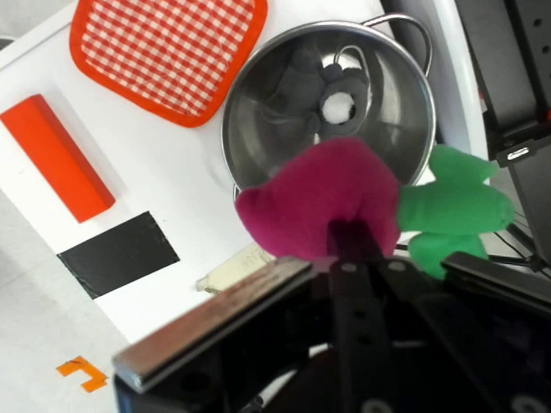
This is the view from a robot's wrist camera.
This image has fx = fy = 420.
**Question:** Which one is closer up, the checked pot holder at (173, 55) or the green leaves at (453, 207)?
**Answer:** the green leaves

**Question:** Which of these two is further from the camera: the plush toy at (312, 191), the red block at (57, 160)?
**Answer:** the red block

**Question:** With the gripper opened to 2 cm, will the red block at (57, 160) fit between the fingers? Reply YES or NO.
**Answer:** NO

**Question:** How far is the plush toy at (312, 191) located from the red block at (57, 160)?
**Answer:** ~21.8 cm

